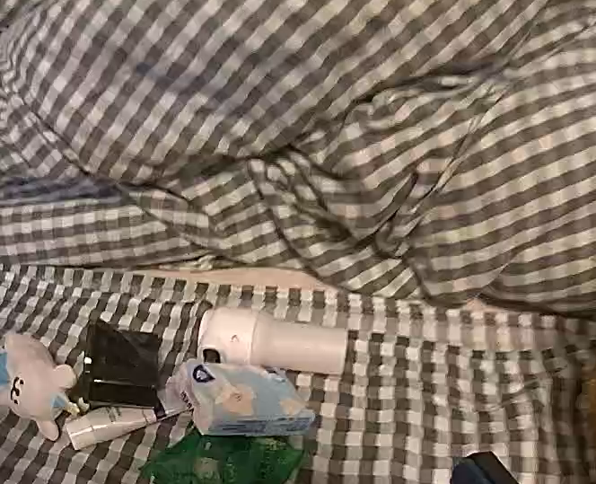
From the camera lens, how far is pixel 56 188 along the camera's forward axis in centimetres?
45.5

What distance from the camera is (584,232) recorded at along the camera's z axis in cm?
34.6

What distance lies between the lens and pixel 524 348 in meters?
0.38

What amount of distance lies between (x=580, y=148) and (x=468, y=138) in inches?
3.14

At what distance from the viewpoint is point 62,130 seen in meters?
0.38

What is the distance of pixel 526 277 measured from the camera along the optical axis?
36.9 centimetres

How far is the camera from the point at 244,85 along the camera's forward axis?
37.2 cm

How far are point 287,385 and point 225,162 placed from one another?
18.6 centimetres

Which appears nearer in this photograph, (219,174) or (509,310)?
(509,310)

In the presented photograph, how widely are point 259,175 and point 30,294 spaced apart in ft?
0.72

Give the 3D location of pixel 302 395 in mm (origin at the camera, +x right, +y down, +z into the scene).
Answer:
(4, 99, 352)

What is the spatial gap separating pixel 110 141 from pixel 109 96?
0.109ft

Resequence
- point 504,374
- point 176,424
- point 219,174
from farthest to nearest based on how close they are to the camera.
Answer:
point 219,174 > point 504,374 > point 176,424

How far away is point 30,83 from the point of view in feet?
1.22

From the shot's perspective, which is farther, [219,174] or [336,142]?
[219,174]

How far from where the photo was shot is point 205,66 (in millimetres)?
360

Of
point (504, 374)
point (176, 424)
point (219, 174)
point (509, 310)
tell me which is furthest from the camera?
point (219, 174)

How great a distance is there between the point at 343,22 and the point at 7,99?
0.26 meters

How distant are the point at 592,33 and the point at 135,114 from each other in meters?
0.35

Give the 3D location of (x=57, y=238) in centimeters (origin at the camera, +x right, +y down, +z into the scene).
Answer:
(-20.1, -0.5, 43.8)

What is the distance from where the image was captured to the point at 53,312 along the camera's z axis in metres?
0.41

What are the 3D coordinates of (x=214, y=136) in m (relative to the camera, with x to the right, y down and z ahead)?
(-0.059, -0.077, 0.392)

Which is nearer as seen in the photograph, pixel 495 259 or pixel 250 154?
pixel 495 259
